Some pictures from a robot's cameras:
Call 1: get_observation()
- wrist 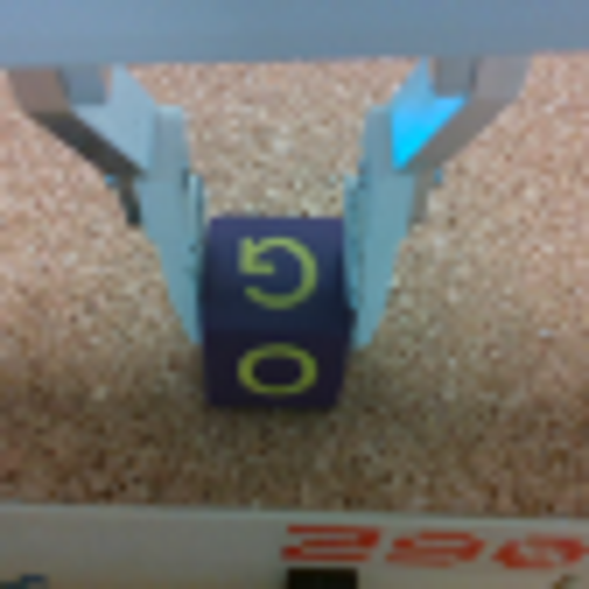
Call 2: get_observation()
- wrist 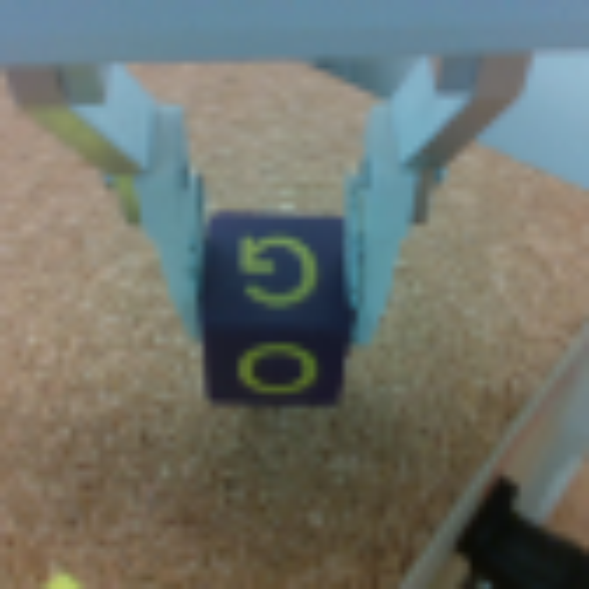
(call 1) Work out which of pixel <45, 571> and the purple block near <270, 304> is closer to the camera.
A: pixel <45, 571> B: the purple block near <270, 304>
B
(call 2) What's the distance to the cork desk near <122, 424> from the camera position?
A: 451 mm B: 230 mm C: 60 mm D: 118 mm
B
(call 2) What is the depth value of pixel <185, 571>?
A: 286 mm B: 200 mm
B
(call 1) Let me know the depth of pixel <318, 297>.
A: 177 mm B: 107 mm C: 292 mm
A
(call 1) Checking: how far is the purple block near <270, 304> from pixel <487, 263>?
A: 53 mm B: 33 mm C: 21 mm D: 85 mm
D
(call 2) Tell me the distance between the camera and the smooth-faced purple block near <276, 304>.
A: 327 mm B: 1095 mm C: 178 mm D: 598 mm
C
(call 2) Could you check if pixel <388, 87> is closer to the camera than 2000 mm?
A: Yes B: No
A
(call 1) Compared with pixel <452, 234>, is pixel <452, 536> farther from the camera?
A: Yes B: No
B
